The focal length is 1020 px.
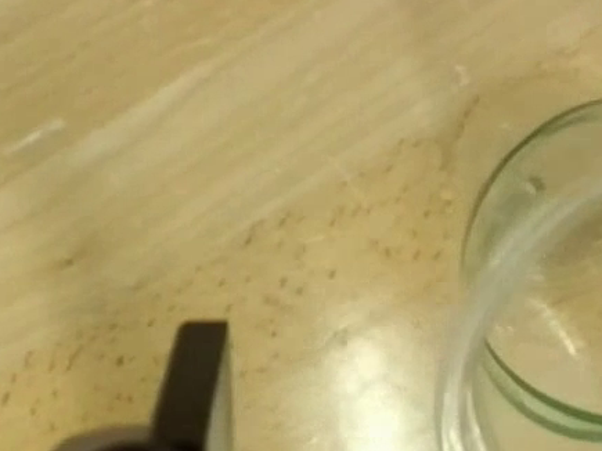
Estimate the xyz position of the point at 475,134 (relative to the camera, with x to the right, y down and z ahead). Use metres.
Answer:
(0.043, -0.022, 0.253)

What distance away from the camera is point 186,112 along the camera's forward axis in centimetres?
25.1

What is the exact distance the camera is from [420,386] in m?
0.278

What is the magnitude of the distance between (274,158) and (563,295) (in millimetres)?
86

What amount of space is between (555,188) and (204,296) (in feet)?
0.313

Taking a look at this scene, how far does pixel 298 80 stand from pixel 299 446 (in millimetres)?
104

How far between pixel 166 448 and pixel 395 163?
149mm

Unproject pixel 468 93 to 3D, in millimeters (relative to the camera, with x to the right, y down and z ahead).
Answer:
(41, -32, 250)

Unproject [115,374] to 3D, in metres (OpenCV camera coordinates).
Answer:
(-0.050, 0.041, 0.276)

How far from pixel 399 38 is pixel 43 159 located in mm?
91

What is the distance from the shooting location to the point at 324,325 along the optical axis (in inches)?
10.67

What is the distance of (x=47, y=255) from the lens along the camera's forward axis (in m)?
0.264

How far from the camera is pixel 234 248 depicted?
0.263 metres

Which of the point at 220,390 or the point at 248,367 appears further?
the point at 248,367

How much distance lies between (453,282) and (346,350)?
0.034 m

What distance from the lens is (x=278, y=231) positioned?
0.262m

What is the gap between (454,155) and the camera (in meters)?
0.255

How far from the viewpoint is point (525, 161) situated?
0.256 meters

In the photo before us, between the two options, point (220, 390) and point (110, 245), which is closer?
point (220, 390)

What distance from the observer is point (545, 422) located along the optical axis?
28.5 cm
